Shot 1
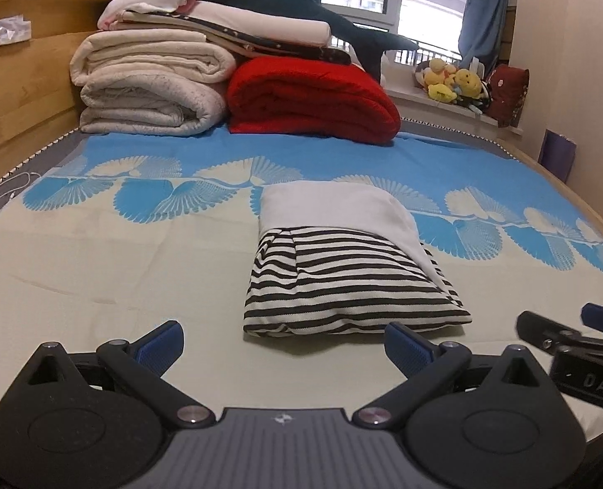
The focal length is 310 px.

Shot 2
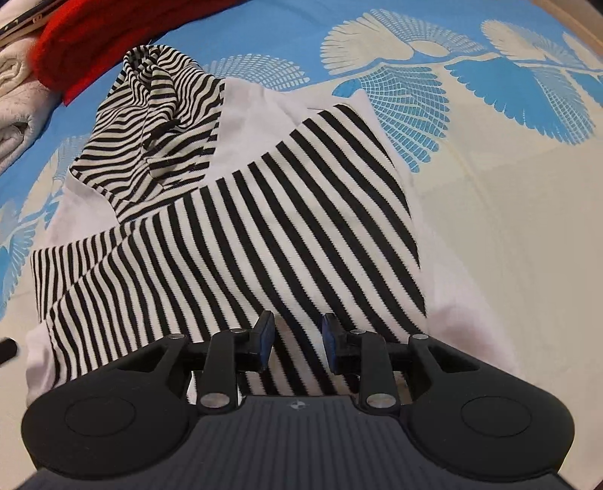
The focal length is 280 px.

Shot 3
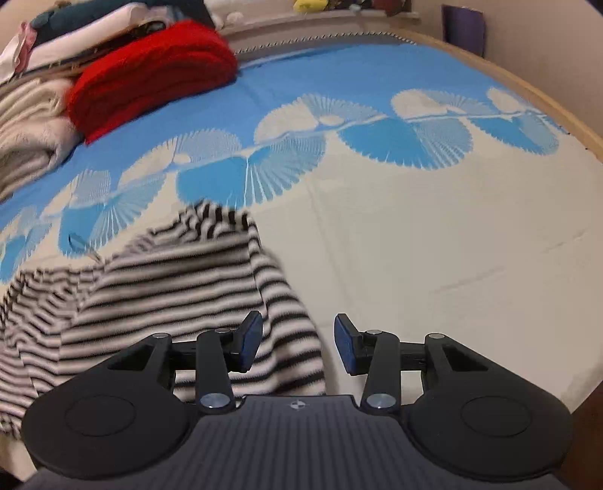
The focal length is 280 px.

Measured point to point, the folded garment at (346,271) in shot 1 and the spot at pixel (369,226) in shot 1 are 10.2 centimetres apart.
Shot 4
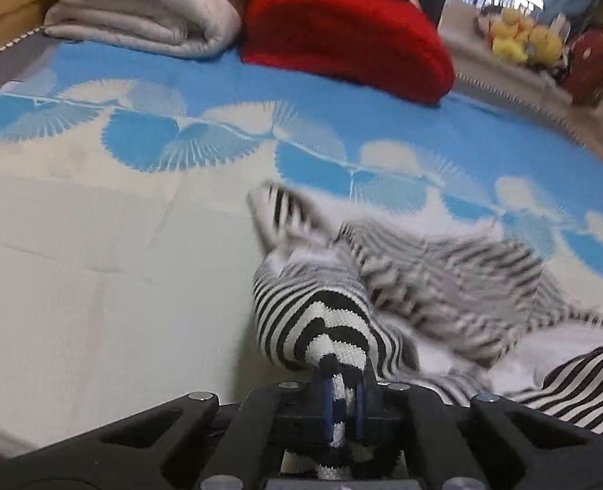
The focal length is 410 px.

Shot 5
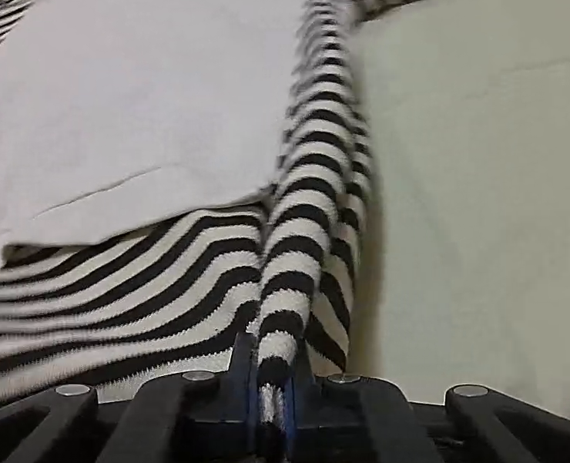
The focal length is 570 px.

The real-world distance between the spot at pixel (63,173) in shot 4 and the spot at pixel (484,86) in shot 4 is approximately 155.4 centimetres.
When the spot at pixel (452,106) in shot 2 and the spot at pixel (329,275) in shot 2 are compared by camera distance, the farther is the spot at pixel (452,106) in shot 2.
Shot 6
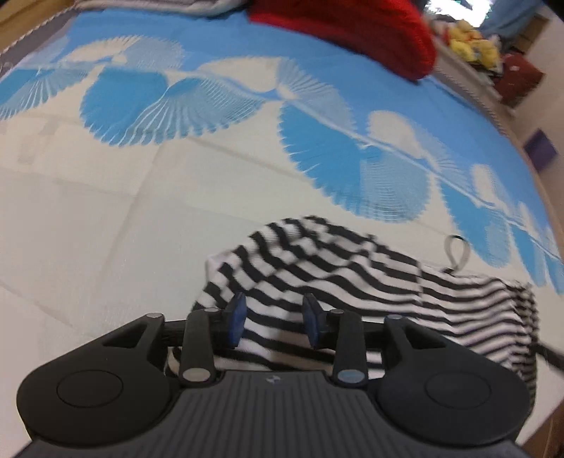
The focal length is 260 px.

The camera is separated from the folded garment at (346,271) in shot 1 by 35.5 centimetres.
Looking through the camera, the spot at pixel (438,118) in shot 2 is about 23.3 centimetres away.
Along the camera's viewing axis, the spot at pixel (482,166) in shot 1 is 102.6 centimetres out.
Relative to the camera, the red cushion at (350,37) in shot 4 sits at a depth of 93.2 centimetres.
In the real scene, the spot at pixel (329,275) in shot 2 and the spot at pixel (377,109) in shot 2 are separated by 18.4 centimetres, point to point.
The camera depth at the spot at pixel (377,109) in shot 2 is 25.2 centimetres.
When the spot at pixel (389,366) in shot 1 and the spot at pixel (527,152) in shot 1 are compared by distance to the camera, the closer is the spot at pixel (389,366) in shot 1.
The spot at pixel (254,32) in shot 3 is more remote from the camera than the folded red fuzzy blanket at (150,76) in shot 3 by 36.2 centimetres.
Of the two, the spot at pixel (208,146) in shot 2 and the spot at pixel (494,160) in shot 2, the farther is the spot at pixel (208,146) in shot 2.
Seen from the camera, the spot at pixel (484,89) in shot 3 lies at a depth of 56.8 centimetres.
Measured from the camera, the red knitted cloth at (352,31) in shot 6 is 54.1 centimetres away.
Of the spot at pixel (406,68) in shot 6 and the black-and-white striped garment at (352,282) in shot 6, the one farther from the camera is the spot at pixel (406,68) in shot 6.
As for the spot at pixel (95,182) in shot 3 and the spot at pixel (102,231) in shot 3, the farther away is the spot at pixel (95,182) in shot 3.
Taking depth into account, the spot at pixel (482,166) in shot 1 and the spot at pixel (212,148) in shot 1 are 97.9 centimetres apart.
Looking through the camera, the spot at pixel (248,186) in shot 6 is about 26.5 centimetres away.
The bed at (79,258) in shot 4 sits 42.1 centimetres from the camera.
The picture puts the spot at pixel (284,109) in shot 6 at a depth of 34.9 centimetres.
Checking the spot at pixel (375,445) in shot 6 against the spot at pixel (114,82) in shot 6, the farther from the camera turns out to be the spot at pixel (114,82) in shot 6.
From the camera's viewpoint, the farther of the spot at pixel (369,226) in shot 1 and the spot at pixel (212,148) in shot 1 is the spot at pixel (212,148) in shot 1.
